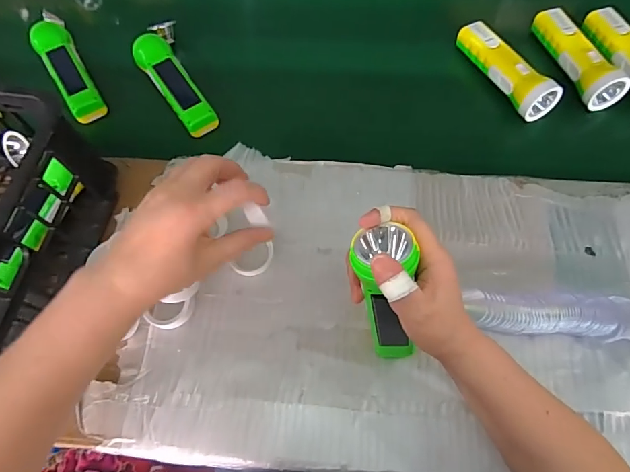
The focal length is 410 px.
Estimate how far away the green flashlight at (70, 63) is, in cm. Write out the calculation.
Opposite edges: (39, 20), (98, 120)
True size ≈ 16.2 cm
Size in pixels = √((98 − 39)² + (120 − 20)²) = 116 px
Depth = focal length × true size / size in pixels = 410 × 16.2 / 116 = 57.3 cm
